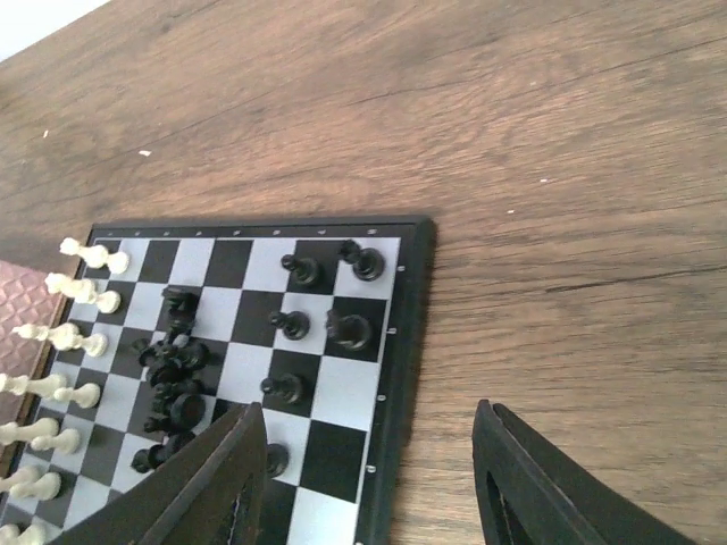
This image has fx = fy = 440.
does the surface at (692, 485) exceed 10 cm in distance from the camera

yes

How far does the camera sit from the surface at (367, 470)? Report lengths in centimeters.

20.0 cm

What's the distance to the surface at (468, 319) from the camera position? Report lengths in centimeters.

21.8 cm

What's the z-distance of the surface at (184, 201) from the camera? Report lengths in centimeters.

33.8 cm

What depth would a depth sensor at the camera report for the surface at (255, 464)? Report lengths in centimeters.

8.9 cm

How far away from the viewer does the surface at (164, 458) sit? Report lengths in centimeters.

23.3 cm

